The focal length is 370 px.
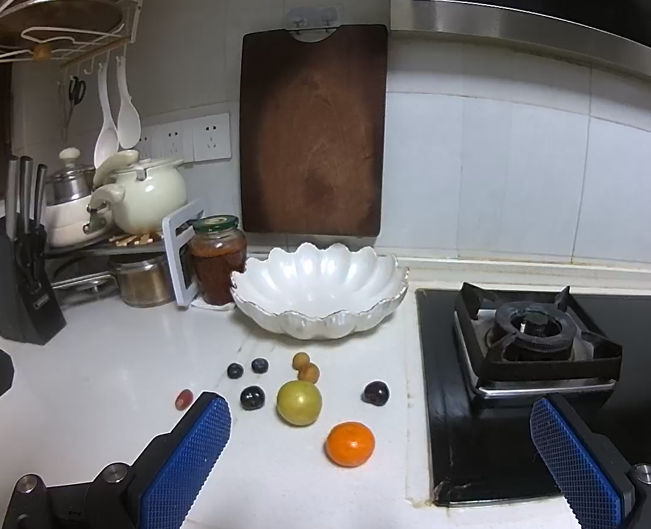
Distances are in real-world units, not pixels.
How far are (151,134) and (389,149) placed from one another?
0.506 m

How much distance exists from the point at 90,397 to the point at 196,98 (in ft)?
1.883

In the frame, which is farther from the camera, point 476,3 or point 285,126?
point 285,126

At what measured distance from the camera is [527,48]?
0.506 meters

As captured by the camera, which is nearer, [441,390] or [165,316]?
[441,390]

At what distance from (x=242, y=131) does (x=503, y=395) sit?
609 millimetres

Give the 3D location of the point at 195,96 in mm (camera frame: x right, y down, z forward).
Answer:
(-274, -341, 666)

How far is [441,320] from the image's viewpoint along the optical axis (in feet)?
1.816

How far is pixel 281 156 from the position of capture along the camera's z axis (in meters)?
0.654

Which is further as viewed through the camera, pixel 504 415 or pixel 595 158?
pixel 595 158

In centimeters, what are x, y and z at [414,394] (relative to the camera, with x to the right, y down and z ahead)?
(10.2, 15.3, 40.4)

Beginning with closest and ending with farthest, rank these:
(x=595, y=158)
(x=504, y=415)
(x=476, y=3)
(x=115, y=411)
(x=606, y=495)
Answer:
(x=606, y=495)
(x=504, y=415)
(x=115, y=411)
(x=476, y=3)
(x=595, y=158)

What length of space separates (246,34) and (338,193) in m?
0.359

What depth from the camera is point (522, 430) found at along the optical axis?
1.054 ft

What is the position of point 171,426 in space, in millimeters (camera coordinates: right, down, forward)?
(-183, 180, 368)

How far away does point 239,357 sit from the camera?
496 mm

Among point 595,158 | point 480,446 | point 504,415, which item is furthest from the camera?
point 595,158

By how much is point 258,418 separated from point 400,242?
44.5 cm

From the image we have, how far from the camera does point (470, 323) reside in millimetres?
456

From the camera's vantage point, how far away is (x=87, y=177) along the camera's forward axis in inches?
24.35

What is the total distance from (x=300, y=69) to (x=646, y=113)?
69.6 cm

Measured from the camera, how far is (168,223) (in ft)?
1.841

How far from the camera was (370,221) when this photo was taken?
0.662m
